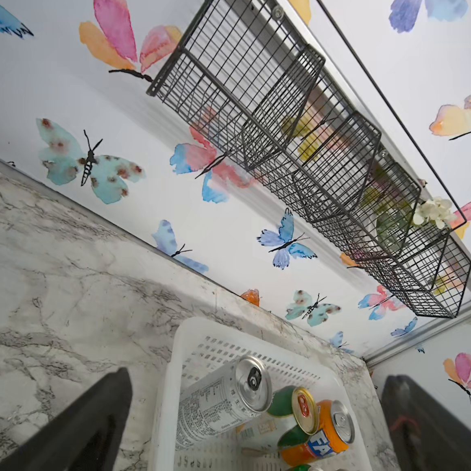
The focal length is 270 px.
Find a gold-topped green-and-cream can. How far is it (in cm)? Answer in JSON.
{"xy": [286, 424], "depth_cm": 34.9}
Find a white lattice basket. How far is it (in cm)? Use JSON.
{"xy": [207, 344], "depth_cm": 35.8}
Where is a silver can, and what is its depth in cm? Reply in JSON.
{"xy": [232, 395], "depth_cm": 26.7}
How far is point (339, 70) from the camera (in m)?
0.365
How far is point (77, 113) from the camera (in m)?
0.378
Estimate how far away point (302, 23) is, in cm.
30.7
